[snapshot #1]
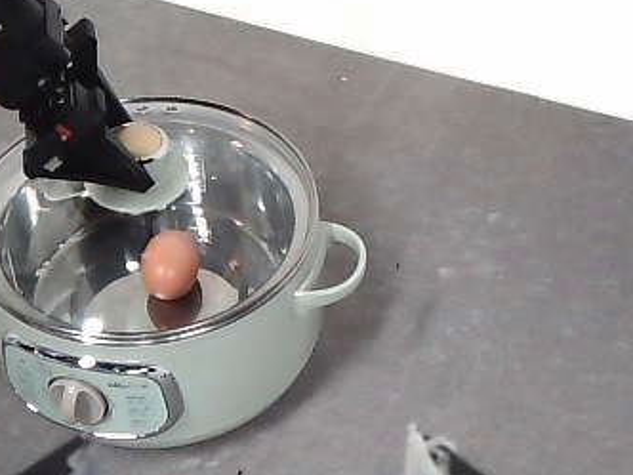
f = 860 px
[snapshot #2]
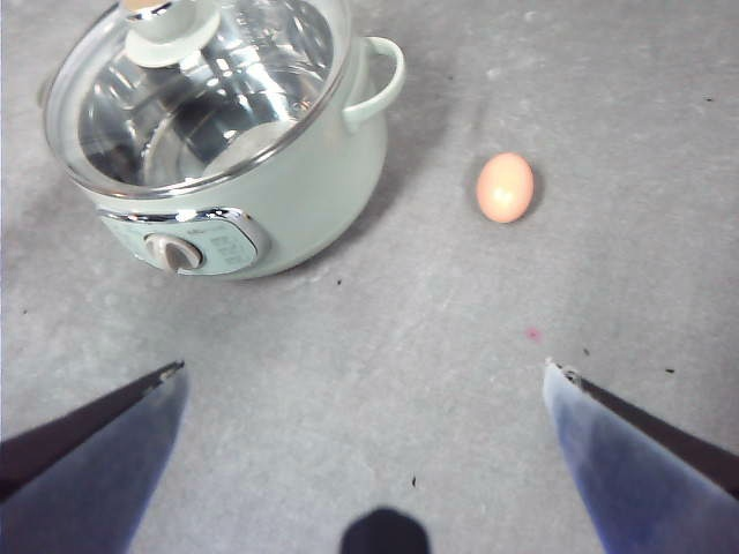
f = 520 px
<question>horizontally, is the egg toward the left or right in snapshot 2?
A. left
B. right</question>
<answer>B</answer>
